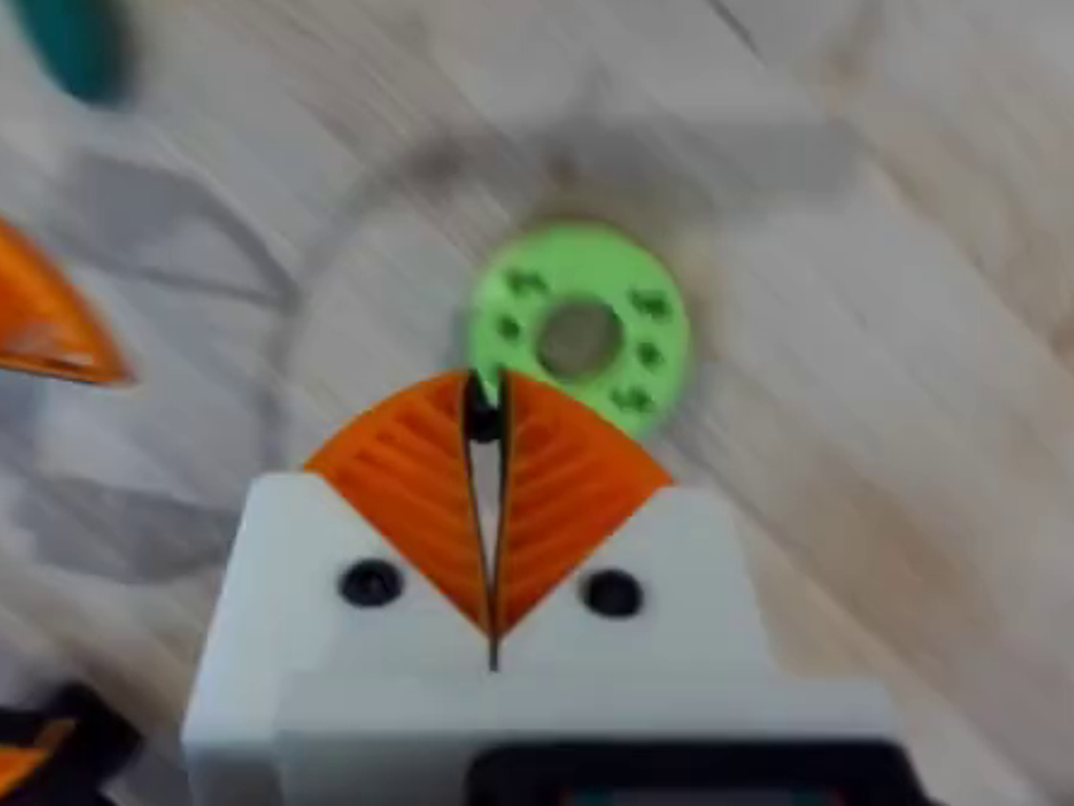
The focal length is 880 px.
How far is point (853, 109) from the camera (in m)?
0.354
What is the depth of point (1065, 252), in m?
0.366
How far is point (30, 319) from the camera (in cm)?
21.2
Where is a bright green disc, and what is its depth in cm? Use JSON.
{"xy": [580, 322], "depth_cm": 36.9}
